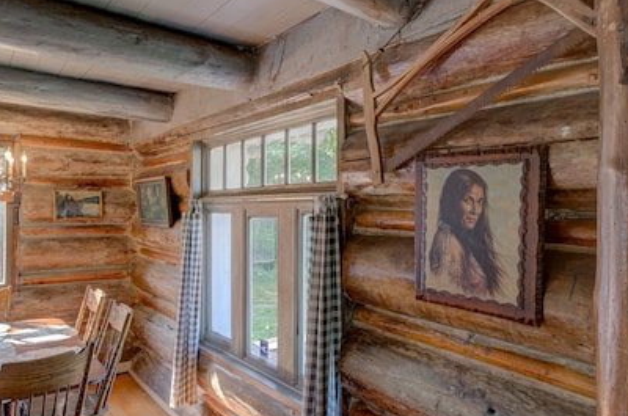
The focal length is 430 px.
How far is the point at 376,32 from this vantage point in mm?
2089

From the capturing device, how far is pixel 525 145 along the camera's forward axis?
61.8 inches

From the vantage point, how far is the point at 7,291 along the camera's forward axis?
350 centimetres

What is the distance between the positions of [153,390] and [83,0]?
355 centimetres

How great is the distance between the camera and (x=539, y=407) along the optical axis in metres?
1.51

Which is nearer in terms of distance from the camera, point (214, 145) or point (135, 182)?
point (214, 145)

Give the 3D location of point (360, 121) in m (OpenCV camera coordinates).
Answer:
(0.23, -0.44, 2.25)

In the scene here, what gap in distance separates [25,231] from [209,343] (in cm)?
241

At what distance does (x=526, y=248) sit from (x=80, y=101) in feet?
11.4

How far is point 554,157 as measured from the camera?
4.95ft

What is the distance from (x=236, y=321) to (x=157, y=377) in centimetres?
157

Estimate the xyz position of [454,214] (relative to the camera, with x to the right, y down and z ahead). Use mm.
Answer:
(536, 26, 1726)

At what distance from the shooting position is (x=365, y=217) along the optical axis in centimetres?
224

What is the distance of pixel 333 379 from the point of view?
7.16ft

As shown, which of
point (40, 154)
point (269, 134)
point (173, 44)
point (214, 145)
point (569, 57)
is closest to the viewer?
point (569, 57)

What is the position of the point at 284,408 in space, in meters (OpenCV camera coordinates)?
(-0.19, 1.24, 2.61)

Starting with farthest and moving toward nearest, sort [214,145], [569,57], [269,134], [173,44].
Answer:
1. [214,145]
2. [269,134]
3. [173,44]
4. [569,57]

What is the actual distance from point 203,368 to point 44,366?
170cm

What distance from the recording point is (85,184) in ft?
15.0

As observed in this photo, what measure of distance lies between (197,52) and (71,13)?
705 millimetres

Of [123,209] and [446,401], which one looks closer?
[446,401]

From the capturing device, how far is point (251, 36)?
2.67 meters

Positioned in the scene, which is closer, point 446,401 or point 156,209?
point 446,401
